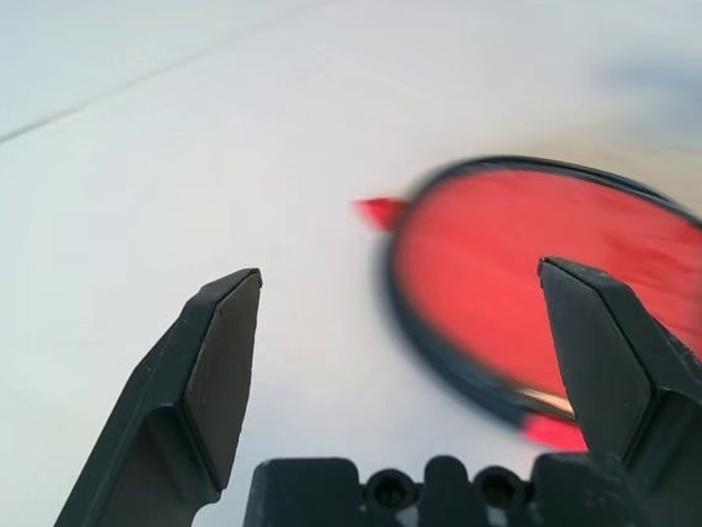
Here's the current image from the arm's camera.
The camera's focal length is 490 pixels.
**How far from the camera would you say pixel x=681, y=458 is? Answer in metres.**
0.072 m

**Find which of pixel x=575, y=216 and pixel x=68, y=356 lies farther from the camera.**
pixel x=575, y=216

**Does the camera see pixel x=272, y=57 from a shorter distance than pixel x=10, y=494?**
no

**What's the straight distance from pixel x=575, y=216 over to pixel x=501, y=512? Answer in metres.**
0.263 m

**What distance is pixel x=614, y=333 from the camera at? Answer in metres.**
0.086 m

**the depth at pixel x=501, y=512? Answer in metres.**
0.058 m

